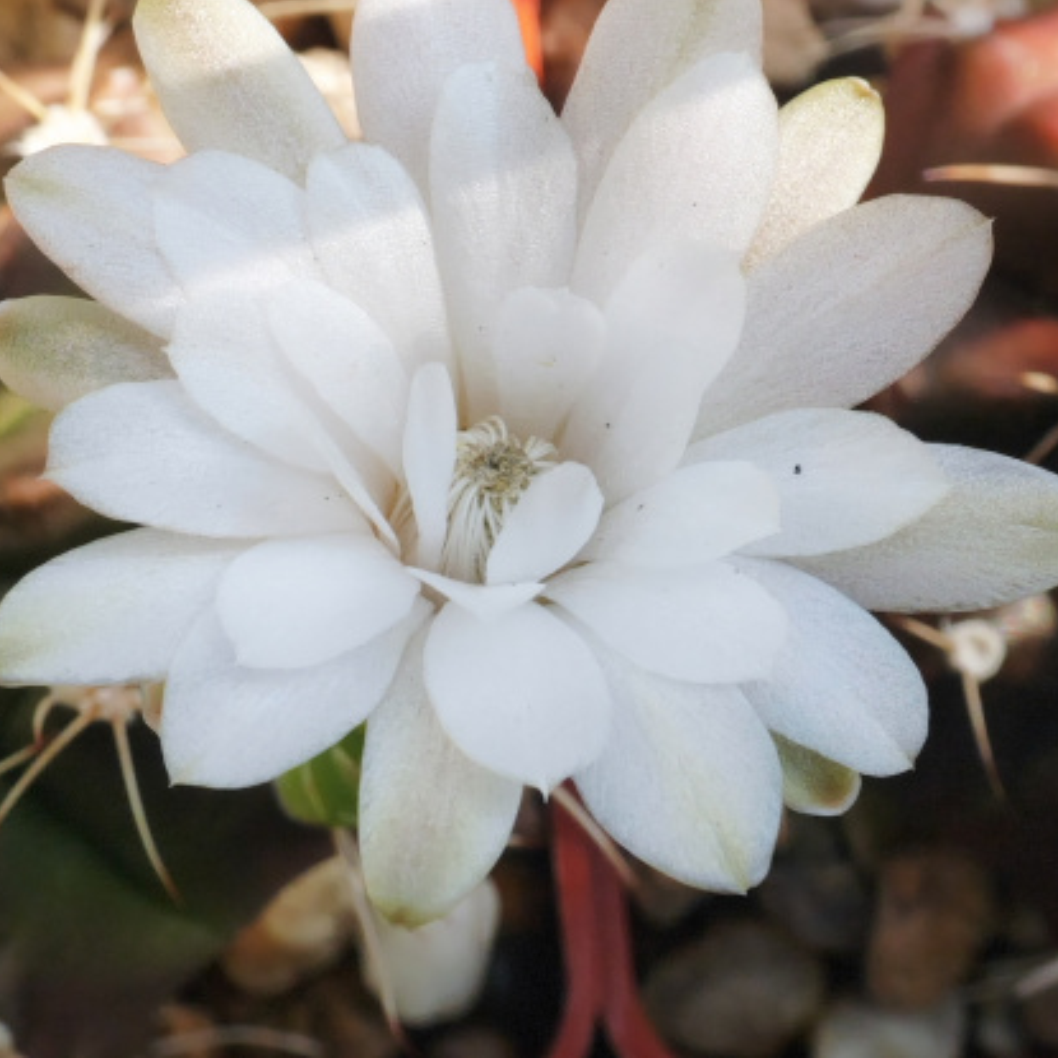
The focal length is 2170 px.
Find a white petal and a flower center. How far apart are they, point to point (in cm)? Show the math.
White petal: pixel (498, 202), depth: about 9.8 cm
Flower center: pixel (488, 493), depth: about 10.3 cm
Gap across the image: about 1.3 cm
Depth gap = 10.3 - 9.8 = 0.5 cm
Distance = sqrt(gap across the image^2 + depth gap^2) = sqrt(1.3^2 + 0.5^2) = 1.4 cm
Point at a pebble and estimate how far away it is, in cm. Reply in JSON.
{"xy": [926, 926], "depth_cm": 14.2}
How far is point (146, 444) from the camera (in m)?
0.092
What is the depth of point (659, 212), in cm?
9.6
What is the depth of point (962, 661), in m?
0.124
